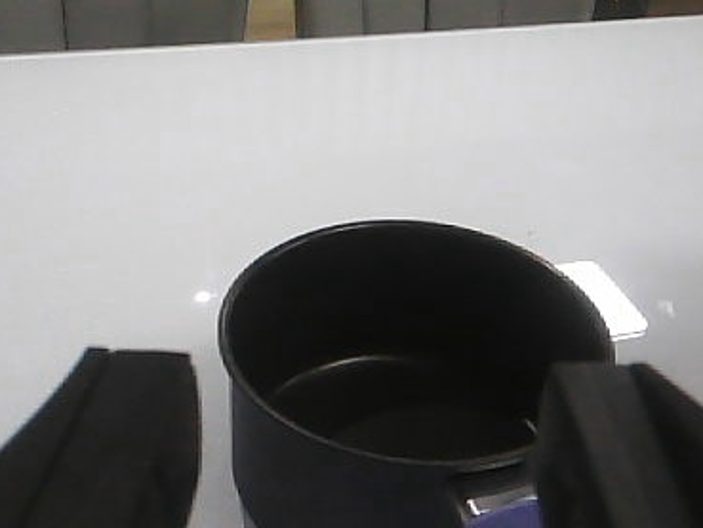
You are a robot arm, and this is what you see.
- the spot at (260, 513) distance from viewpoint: 41 cm
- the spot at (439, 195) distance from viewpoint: 68 cm
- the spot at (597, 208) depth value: 68 cm
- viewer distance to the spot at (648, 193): 70 cm
